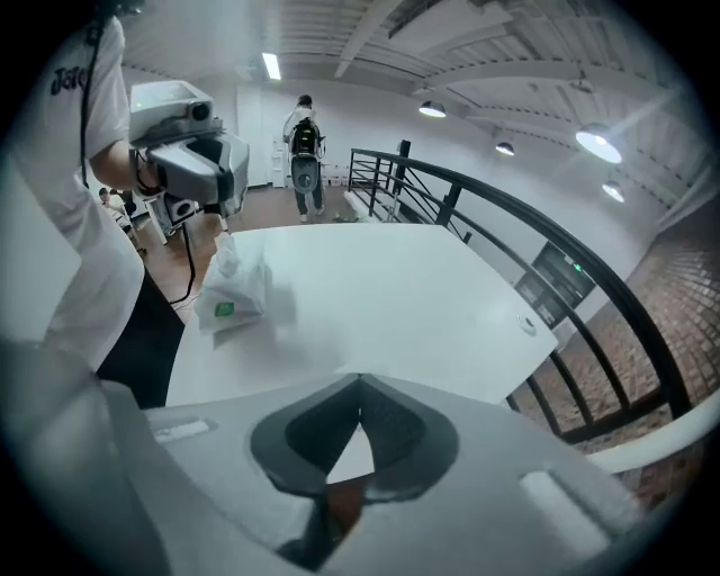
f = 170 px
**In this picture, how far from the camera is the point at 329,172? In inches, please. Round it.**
139 in

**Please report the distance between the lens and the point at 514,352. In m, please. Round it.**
0.26 m

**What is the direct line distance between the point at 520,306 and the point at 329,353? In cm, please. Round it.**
50 cm

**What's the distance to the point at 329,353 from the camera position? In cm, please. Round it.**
25 cm

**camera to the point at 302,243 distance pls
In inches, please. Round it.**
17 in

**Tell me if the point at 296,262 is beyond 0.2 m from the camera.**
yes

